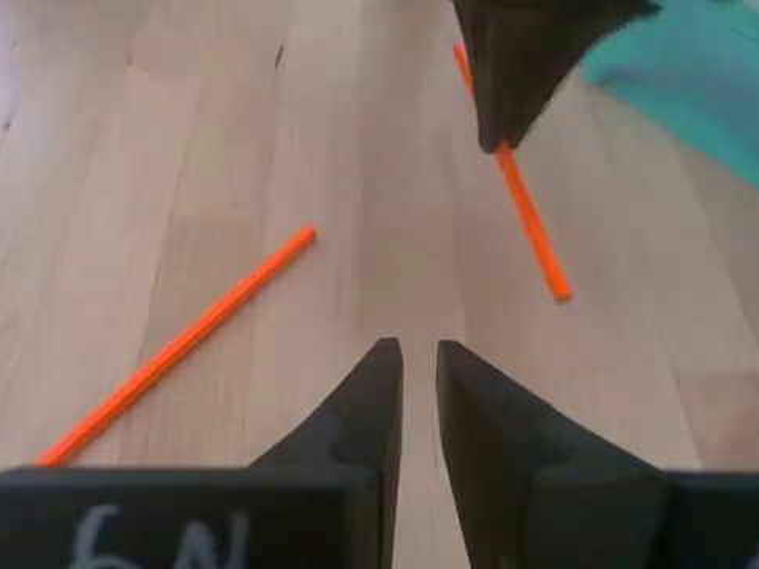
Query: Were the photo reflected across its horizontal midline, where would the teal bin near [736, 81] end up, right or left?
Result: Right
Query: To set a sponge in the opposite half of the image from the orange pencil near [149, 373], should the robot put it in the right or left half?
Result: Right
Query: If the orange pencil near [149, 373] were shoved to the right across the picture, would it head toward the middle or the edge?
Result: The middle
